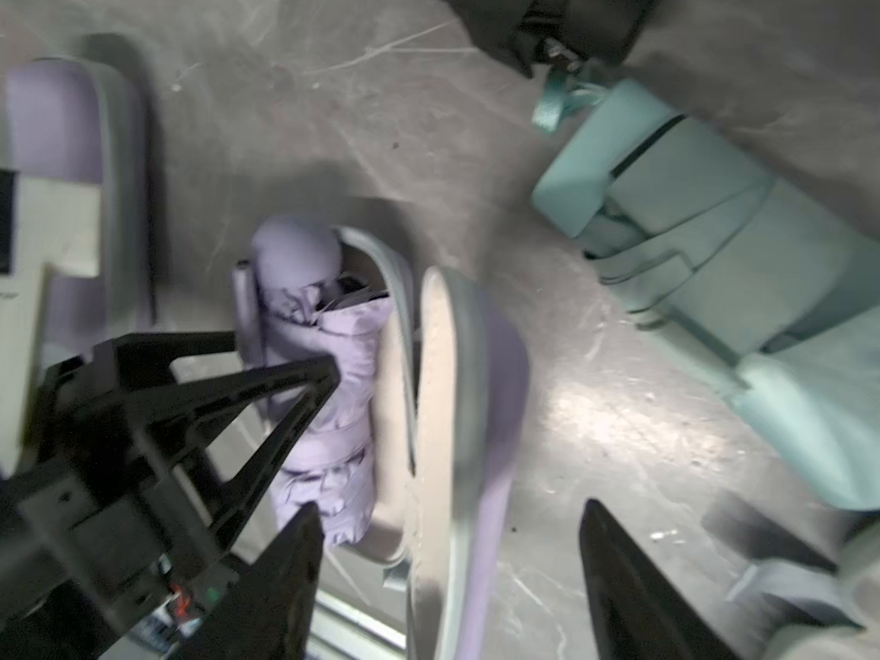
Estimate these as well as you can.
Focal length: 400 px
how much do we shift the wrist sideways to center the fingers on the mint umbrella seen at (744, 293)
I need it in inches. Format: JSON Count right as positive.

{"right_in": 3.7}

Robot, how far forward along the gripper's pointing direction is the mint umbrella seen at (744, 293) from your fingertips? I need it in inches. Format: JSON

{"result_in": 2.0}

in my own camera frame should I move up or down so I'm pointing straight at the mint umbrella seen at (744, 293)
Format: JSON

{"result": "up"}

